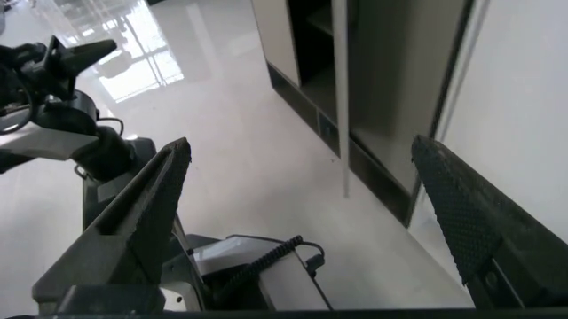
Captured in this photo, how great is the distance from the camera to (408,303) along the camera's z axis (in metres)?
0.554

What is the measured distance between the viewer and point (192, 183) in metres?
0.834

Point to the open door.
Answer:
(339,97)

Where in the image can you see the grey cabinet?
(390,80)

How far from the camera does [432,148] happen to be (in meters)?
0.106

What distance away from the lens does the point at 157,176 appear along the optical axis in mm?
102

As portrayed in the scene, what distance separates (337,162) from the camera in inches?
31.52

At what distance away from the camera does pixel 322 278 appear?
602mm

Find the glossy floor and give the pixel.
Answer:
[222, 133]

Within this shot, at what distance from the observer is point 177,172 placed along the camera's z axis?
11.2 centimetres
